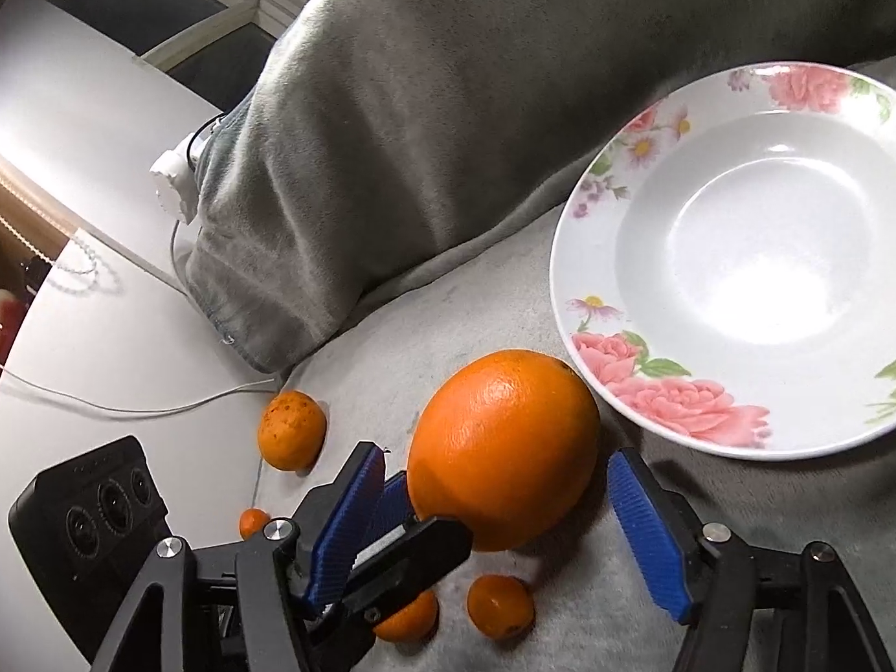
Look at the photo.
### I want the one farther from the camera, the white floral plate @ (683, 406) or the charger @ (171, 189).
The charger.

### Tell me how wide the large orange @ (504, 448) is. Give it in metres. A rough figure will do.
Approx. 0.06 m.

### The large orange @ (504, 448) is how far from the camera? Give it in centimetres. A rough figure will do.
Approx. 11 cm.

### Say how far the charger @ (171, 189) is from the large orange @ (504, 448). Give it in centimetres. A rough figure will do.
Approx. 38 cm.

